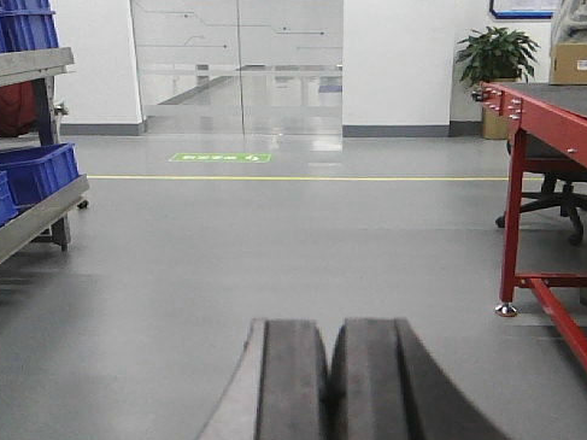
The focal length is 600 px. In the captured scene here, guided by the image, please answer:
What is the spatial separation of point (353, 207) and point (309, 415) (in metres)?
3.154

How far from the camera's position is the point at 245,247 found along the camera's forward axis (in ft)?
8.952

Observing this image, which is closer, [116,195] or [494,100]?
[494,100]

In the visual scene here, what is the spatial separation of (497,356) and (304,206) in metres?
1.632

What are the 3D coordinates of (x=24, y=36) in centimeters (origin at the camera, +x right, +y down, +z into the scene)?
(-96.5, -66.3, 219.7)

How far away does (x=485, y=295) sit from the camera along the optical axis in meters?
2.198

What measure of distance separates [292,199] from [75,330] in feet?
5.189

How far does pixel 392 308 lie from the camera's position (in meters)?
2.140

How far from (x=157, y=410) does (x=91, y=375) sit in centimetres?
29.4

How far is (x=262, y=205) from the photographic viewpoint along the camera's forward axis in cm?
331.4

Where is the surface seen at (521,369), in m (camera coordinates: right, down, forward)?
(0.675, 0.444, 1.753)

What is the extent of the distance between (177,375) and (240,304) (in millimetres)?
452

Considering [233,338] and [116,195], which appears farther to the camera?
[116,195]

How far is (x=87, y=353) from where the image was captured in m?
1.939

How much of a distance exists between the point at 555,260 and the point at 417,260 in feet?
1.902

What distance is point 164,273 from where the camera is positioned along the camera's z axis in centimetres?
249.1

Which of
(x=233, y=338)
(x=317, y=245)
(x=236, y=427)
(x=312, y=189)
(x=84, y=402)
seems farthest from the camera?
(x=312, y=189)

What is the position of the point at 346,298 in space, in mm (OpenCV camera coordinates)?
(197, 293, 2221)

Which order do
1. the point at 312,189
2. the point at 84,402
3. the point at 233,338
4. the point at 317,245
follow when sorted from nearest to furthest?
the point at 84,402, the point at 233,338, the point at 317,245, the point at 312,189

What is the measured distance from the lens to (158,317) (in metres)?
2.140

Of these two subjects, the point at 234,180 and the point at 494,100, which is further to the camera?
the point at 234,180

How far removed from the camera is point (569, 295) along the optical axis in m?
2.176

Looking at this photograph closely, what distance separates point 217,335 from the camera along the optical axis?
1.999 m
